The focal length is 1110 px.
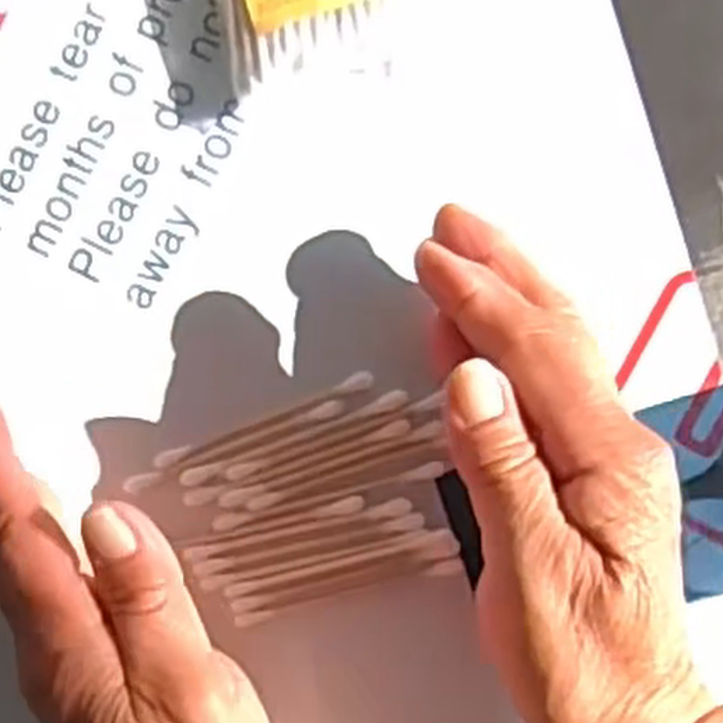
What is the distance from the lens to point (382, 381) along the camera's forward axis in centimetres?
34.5

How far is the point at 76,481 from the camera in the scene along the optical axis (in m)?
0.346

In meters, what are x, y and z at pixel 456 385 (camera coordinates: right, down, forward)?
(0.023, 0.007, 0.281)

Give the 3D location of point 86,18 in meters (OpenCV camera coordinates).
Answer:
(-0.088, -0.108, 0.368)

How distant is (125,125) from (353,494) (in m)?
0.138

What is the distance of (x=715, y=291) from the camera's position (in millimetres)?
347

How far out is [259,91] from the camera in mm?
348

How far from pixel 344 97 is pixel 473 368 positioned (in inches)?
4.67

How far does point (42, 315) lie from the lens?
0.356 meters

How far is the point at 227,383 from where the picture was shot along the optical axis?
1.151 feet

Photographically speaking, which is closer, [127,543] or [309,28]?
[127,543]

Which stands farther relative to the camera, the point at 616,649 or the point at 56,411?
the point at 56,411

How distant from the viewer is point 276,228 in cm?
35.6

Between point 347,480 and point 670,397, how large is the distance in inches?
3.94

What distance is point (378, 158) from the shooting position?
0.359 m

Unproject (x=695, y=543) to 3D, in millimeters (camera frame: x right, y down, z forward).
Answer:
(100, 55, 337)

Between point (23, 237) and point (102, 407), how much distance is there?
0.201 ft

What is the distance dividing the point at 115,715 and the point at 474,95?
217 millimetres

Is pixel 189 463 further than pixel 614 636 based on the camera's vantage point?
Yes

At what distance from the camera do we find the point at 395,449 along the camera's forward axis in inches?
13.47

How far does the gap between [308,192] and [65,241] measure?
79 millimetres
